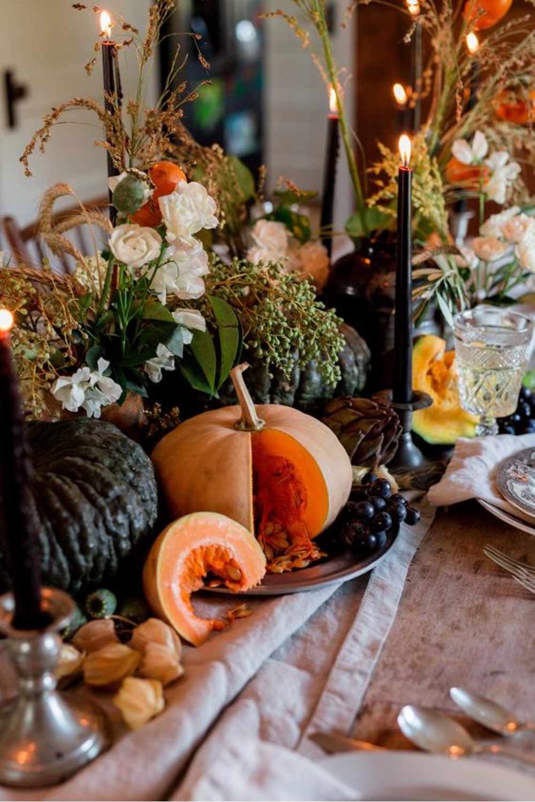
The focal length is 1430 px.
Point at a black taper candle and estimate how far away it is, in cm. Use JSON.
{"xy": [404, 287], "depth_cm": 138.4}
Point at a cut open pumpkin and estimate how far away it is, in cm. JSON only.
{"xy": [258, 473], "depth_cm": 130.4}
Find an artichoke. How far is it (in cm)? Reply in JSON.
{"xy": [364, 429], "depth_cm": 137.9}
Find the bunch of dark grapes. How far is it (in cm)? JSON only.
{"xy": [374, 514], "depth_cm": 128.6}
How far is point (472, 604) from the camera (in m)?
1.233
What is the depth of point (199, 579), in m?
1.210
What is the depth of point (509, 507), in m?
1.340
